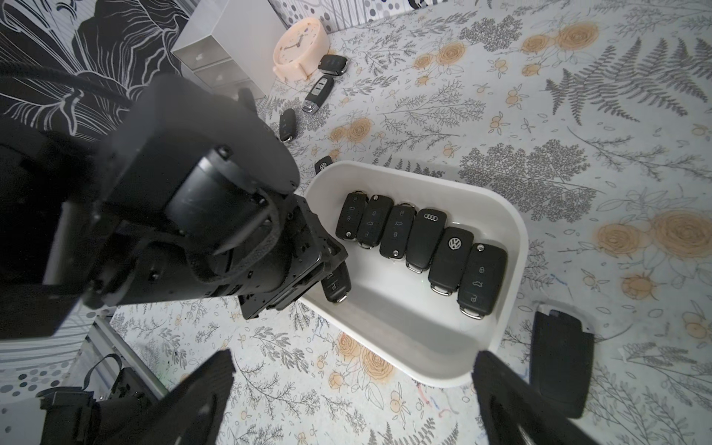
Horizontal move in the image needed to bring the black car key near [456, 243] to the clock: left.
The clock is placed, relative to the shallow white rectangular storage box near [409, 323], to the left in this shot.
Pushing the shallow white rectangular storage box near [409, 323] to the clock moves it, in depth from the camera, farther
depth from camera, the black car key vs the clock: closer
